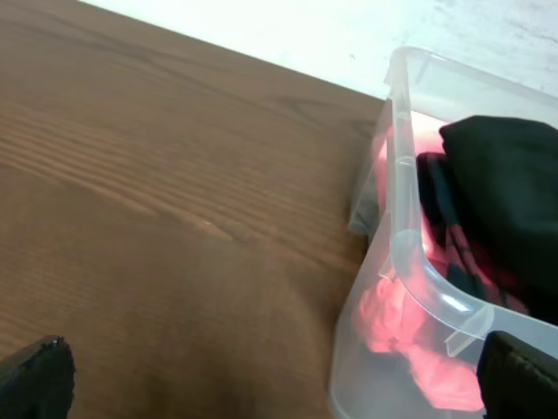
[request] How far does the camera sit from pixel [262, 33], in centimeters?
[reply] Around 57.1 cm.
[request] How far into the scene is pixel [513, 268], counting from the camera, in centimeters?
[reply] 21.1 cm, roughly.
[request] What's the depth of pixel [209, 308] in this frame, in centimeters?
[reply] It's roughly 27.6 cm from the lens.
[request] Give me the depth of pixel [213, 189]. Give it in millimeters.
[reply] Approximately 364 mm.
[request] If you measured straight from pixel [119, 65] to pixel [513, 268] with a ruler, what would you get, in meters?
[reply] Best guess: 0.438 m.
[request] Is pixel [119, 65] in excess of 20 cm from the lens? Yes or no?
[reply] yes
